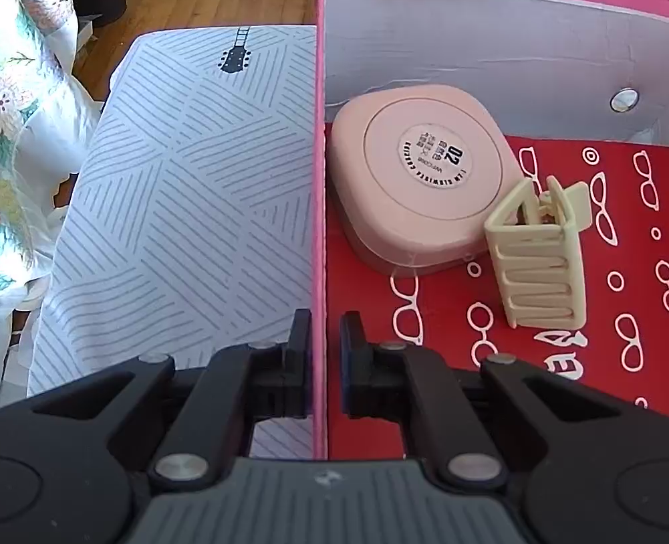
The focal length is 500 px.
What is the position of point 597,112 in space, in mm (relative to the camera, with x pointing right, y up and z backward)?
(143, 81, -231)

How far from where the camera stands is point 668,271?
0.674 ft

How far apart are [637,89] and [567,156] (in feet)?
0.20

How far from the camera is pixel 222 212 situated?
0.23 meters

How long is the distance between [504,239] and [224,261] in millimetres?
122

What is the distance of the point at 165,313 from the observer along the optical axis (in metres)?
0.21

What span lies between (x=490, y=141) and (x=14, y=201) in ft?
2.64

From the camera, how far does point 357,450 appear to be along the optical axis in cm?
16.1

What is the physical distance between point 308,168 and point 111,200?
0.10 m

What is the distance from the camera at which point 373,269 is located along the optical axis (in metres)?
0.19

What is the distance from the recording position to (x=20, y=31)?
67.3 centimetres

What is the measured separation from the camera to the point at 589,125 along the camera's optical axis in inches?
9.46

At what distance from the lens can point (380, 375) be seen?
10.0cm

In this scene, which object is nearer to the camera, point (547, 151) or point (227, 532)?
point (227, 532)

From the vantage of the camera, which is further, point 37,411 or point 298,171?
point 298,171

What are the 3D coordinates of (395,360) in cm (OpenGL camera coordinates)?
(1.2, -1.8, -10.1)

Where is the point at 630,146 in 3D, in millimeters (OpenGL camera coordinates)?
(158, 62, -224)

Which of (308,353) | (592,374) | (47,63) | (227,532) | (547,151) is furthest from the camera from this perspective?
(47,63)

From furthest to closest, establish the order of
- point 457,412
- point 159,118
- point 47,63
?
point 47,63 > point 159,118 > point 457,412

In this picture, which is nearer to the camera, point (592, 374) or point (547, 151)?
point (592, 374)

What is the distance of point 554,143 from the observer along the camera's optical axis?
0.22 meters

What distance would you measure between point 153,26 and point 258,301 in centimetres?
136.1

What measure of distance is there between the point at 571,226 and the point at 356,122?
8.6 centimetres
